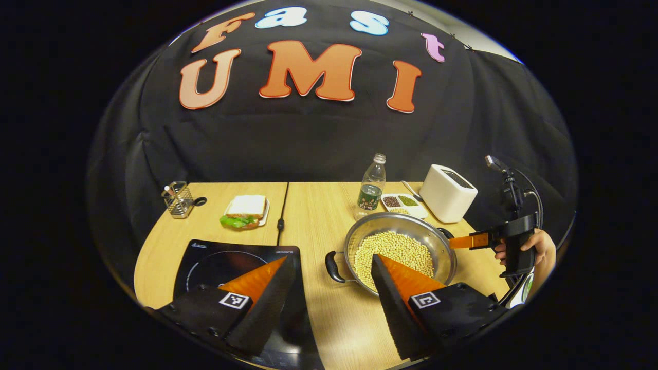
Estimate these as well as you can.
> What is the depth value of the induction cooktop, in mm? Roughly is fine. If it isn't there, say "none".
236
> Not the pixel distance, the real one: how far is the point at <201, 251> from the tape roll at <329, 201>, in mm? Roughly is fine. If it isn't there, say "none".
none
